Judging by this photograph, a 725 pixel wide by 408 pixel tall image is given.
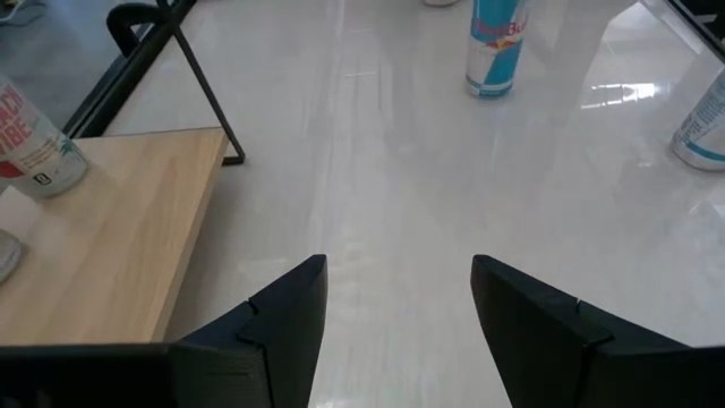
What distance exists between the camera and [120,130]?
18.16 inches

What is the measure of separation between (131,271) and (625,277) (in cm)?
36.5

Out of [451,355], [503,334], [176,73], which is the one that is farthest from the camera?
[176,73]

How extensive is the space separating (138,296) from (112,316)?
1.9 cm

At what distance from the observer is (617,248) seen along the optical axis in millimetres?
287

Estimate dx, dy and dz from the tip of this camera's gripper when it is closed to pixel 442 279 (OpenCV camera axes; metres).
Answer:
(0.050, 0.037, 0.179)

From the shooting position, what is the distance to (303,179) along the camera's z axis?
1.222ft

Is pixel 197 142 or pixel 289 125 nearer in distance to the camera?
pixel 197 142

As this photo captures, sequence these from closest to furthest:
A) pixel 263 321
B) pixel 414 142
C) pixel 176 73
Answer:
pixel 263 321, pixel 414 142, pixel 176 73

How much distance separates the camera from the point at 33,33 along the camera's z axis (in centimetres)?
245.1

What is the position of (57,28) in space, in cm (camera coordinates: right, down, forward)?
(-208.1, -120.9, 245.0)

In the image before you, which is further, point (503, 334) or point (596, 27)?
point (596, 27)

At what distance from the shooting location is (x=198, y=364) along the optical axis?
0.133ft

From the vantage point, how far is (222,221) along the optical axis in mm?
349

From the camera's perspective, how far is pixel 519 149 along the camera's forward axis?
0.37 metres

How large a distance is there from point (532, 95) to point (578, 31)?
16.0 cm

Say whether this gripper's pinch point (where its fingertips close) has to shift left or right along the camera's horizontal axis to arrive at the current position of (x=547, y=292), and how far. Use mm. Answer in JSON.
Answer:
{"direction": "right", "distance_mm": 29}

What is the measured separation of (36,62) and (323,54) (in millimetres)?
2573

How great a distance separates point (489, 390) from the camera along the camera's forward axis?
235 mm

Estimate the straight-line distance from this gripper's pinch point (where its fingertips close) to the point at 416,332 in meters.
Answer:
0.17

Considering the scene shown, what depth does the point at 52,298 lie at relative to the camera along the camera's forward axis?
256 millimetres

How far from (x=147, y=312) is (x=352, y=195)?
190mm

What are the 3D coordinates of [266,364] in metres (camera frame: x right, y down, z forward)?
(-0.016, 0.026, 0.060)

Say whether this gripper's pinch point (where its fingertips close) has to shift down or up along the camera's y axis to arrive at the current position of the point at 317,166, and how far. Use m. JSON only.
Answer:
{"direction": "up", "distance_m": 0.063}

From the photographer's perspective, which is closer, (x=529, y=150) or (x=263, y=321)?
(x=263, y=321)

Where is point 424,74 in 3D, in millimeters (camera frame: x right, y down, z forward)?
(74, -169, 462)

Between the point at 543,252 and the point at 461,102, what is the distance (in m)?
0.20
